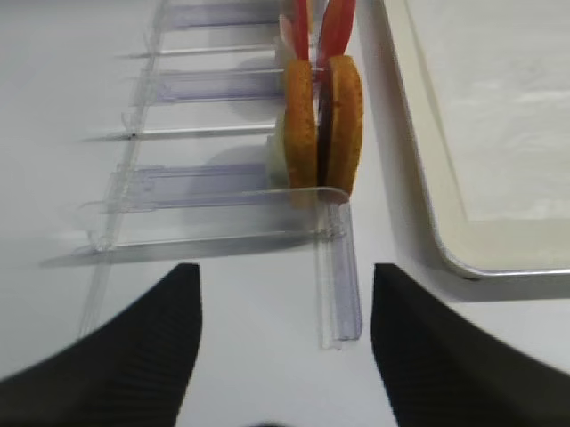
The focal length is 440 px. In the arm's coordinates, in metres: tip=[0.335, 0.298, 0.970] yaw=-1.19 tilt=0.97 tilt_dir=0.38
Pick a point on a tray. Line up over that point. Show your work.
Tray: pixel (490, 246)
Spot straight below the gripper: (287, 399)
Gap right in the picture ~ 0.143 m
Gap up in the picture ~ 0.094 m
Picture right, in the arm's axes = (cos(yaw), sin(yaw)) = (cos(-1.19), sin(-1.19)) = (0.372, -0.928)
Picture up, in the arm's axes = (-sin(yaw), cos(yaw)) = (0.928, 0.372)
Move = gap right * picture right + gap up * picture up = 0.143 * (0.372, -0.928) + 0.094 * (0.928, 0.372) = (0.140, -0.098) m
Goal = tip + move = (0.335, 0.298) + (0.140, -0.098) = (0.475, 0.200) m
Length of the move = sqrt(0.140**2 + (-0.098)**2) = 0.171 m
Lined up before moving (within 0.02 m)? 0.171 >= 0.02, so no
